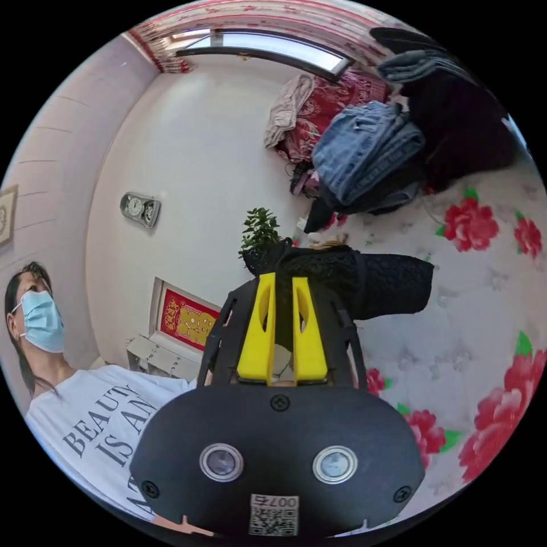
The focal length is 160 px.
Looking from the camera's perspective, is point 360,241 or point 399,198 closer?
point 399,198

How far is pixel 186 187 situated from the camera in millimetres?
1245

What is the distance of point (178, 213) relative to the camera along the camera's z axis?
1.332 metres

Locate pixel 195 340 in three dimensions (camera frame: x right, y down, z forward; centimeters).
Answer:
(-115.2, 88.9, 207.3)

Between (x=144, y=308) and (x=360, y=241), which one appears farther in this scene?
(x=144, y=308)

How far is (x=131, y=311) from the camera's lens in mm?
1713

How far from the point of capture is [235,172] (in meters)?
1.241

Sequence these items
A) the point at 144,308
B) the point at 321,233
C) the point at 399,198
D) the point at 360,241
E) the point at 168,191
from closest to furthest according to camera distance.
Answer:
1. the point at 399,198
2. the point at 360,241
3. the point at 321,233
4. the point at 168,191
5. the point at 144,308

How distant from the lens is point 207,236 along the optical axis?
1.441 metres

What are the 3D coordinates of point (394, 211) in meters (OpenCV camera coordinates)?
(0.409, -0.229, 0.428)

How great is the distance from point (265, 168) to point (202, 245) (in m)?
0.941

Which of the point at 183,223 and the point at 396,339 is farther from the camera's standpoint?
the point at 183,223

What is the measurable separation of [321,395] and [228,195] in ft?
5.124

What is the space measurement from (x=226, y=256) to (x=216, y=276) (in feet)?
0.810

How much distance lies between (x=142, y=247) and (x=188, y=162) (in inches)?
40.61

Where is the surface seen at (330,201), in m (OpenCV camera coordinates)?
(0.198, -0.272, 0.506)

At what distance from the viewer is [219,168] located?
1.212 m

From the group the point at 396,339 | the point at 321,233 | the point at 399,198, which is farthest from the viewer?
the point at 321,233

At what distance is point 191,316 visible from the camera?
1937 millimetres

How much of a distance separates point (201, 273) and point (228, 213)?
664 millimetres

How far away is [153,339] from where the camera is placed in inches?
73.32

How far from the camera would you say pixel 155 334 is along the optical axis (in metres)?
1.941

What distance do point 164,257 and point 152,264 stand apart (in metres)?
0.207
